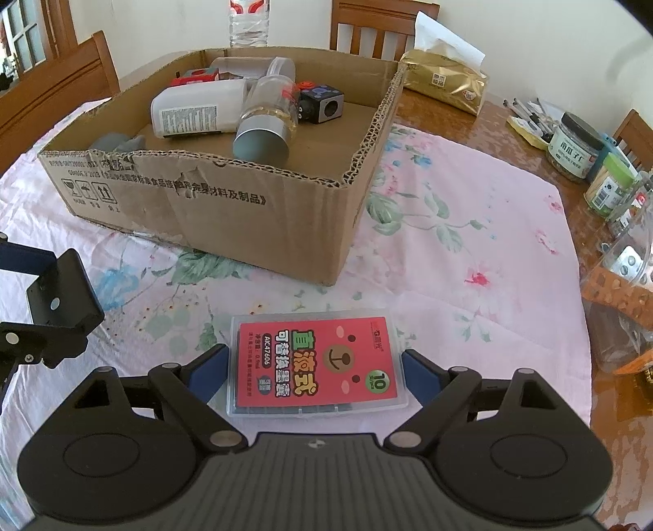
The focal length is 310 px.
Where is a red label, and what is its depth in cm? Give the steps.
Location: (298, 364)
Edge pixels: (237, 366), (392, 359)
Size in the image = √((392 − 237)² + (366 − 359)²) = 155 px
Real size ≈ 7.2 cm
Distance from the camera = focal length × real size ÷ size in the image = 310 × 7.2 ÷ 155 = 14.4 cm
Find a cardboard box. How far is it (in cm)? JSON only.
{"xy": [291, 220], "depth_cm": 13.4}
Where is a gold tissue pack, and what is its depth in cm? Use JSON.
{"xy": [440, 78], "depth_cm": 32.9}
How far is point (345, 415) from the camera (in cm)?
13.0
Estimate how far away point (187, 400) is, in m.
0.069
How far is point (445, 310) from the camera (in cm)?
17.3
